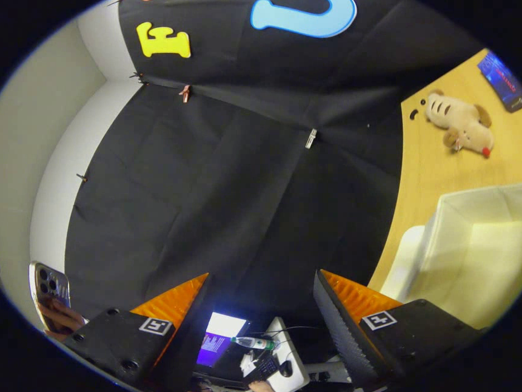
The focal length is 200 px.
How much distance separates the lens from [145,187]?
2.538 ft

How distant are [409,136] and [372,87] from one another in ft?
0.908

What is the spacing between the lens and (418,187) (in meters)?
0.422

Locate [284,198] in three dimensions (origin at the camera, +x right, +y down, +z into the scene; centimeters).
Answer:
(10.1, 1.4, 84.8)

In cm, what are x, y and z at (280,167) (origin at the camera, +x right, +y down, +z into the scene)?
(8.6, -14.8, 87.8)

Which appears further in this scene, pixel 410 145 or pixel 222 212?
pixel 222 212

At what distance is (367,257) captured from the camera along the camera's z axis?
0.826 m

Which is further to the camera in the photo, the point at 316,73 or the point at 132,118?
the point at 132,118

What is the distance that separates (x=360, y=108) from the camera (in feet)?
2.357

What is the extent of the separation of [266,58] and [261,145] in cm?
45.6

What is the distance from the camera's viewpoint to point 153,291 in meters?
0.657

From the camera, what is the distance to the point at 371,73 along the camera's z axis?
507mm

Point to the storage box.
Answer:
(484, 248)

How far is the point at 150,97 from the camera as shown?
2.943 ft

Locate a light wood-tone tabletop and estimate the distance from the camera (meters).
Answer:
(430, 158), 0.387 meters

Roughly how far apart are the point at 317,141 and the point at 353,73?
0.442m

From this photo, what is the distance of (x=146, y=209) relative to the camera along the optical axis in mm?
750

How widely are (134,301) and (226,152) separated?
88.7cm

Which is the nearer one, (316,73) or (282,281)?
(316,73)
